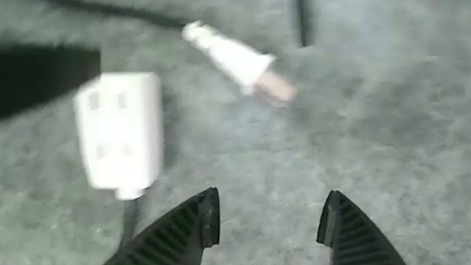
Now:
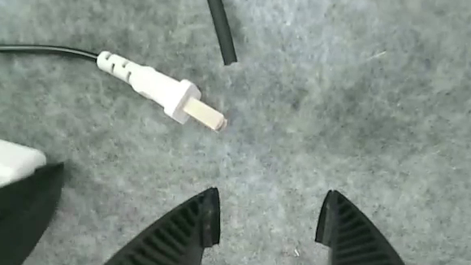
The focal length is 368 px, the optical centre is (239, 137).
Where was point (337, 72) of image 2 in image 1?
[389, 68]
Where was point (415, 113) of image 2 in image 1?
[449, 113]
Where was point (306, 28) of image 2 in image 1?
[369, 27]
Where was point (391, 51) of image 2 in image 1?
[438, 56]
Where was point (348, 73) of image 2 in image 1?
[399, 71]
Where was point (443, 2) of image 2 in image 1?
out of view
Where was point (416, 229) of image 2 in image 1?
[434, 218]
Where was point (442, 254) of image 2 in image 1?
[454, 244]
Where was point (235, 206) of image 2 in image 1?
[280, 177]
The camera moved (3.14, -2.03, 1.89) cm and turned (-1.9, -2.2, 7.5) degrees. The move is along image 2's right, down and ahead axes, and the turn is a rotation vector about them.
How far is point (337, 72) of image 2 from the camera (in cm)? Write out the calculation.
In image 1: (389, 68)
Lens distortion: small
Without the rotation = (389, 68) rotated by (1.9, 2.2, -7.5) degrees = (396, 34)
Parallax in x = 396 − 337 = 59 px
Pixels from centre = 396 − 239 = 157 px
Depth = (focal length × move right − pixels from centre × move ahead) ÷ parallax = (368 × 3.14 − 157 × 1.89) ÷ 59 = (1155.52 − 296.73) ÷ 59 = 858.79 ÷ 59 = 14.6 cm
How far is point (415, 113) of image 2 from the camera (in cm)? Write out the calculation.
In image 1: (449, 113)
Lens distortion: small
Without the rotation = (449, 113) rotated by (1.9, 2.2, -7.5) degrees = (463, 71)
Parallax in x = 463 − 415 = 48 px
Pixels from centre = 463 − 239 = 224 px
Depth = (focal length × move right − pixels from centre × move ahead) ÷ parallax = (368 × 3.14 − 224 × 1.89) ÷ 48 = (1155.52 − 423.36) ÷ 48 = 732.16 ÷ 48 = 15.3 cm
